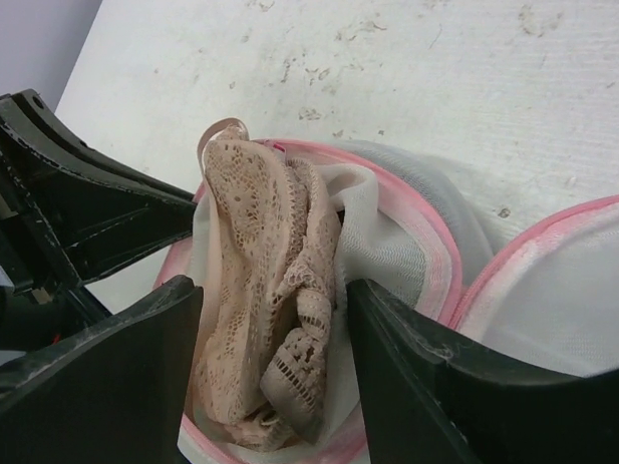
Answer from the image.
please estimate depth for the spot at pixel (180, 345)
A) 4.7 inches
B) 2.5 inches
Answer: A
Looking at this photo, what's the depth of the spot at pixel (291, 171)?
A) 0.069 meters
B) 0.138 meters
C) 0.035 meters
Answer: B
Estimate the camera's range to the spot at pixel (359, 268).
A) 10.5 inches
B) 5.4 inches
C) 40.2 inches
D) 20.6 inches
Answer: B
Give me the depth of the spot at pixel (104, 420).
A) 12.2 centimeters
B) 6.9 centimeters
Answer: B
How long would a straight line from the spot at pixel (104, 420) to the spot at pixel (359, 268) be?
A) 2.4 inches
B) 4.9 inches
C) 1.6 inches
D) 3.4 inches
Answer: D
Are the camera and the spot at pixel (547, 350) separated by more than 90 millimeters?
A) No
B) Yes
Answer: B
